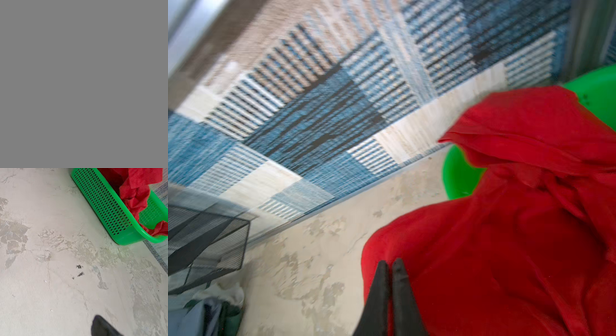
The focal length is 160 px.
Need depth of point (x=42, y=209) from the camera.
16.8 inches.
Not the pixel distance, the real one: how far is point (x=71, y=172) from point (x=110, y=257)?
13.0 inches.
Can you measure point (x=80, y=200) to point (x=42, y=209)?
7.1 inches.
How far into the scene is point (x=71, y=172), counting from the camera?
24.2 inches.
